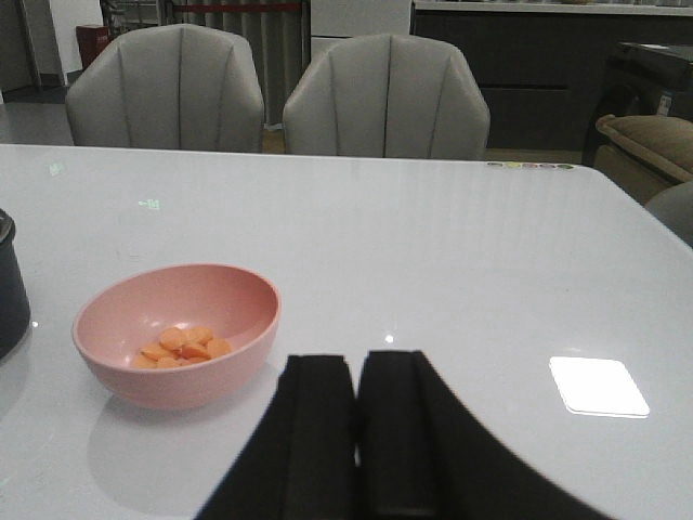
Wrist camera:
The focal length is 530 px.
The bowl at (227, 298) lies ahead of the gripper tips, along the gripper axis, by 28.1 cm.
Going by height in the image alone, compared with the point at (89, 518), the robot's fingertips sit higher.
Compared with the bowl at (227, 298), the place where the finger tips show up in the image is lower.
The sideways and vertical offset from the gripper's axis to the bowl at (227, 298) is 9.6 cm left and 11.4 cm down.
